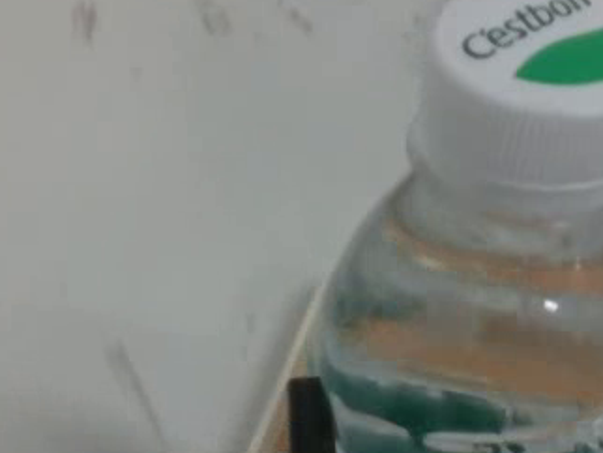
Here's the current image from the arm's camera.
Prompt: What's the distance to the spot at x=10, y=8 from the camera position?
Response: 47.6 centimetres

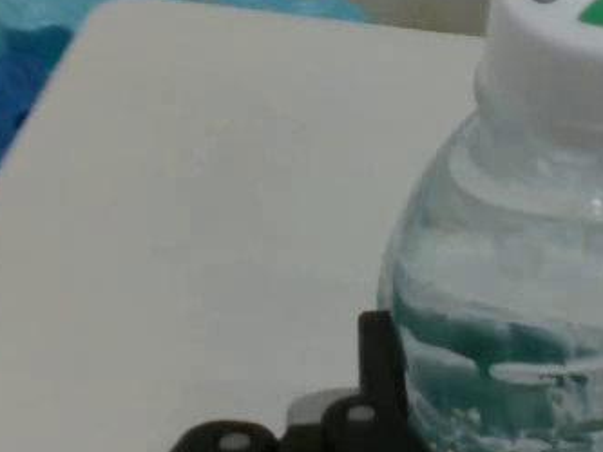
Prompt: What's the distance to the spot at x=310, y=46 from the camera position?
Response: 66.1 centimetres

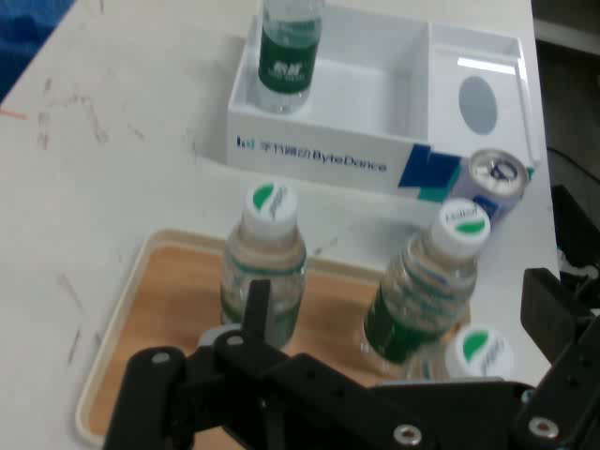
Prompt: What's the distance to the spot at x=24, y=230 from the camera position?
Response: 49.4 centimetres

